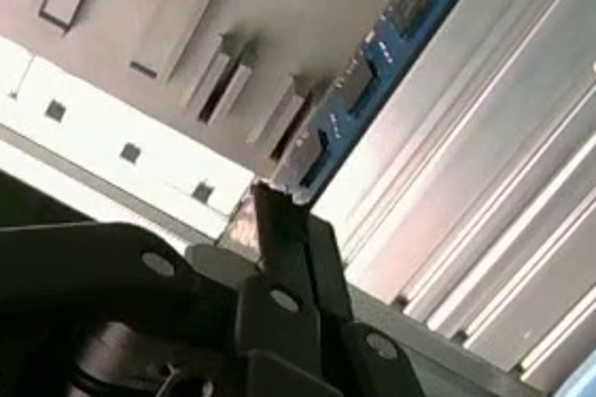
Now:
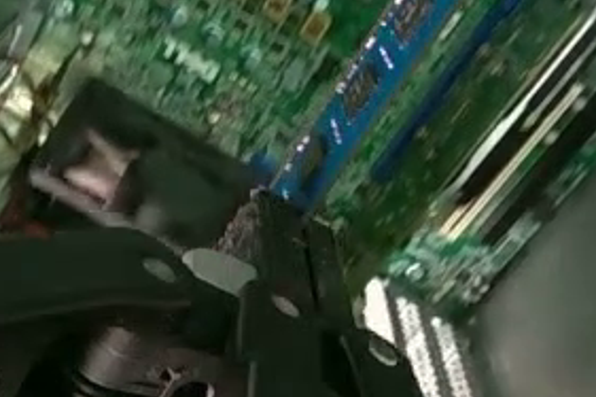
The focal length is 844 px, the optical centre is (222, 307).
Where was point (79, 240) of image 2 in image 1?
on the gripper
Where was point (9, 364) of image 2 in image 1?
on the gripper
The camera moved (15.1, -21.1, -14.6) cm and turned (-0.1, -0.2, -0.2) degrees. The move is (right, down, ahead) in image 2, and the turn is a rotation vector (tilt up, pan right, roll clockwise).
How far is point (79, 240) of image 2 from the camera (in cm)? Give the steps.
Match in image 1: it moves with the camera, so can't triangulate
Depth ≈ 11.3 cm
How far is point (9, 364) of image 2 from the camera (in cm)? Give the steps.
Match in image 1: it moves with the camera, so can't triangulate
Depth ≈ 9.9 cm
